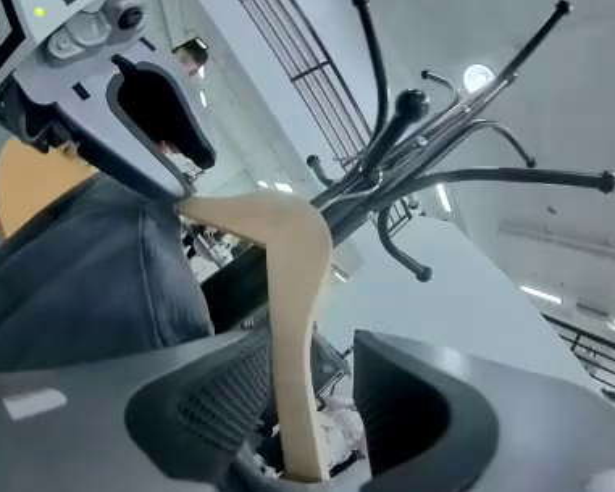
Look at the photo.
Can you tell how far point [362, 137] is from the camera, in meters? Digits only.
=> 3.599
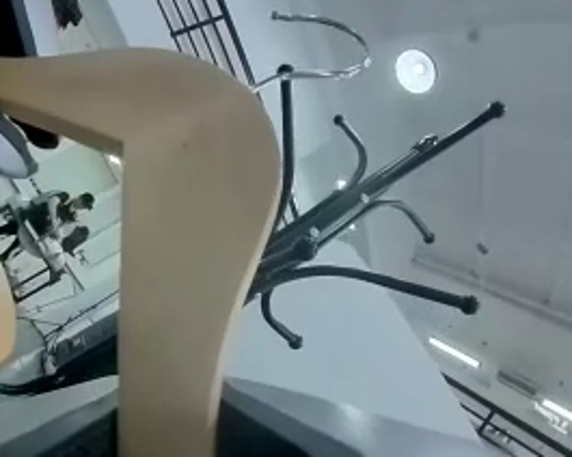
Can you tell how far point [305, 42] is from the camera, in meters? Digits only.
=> 4.132
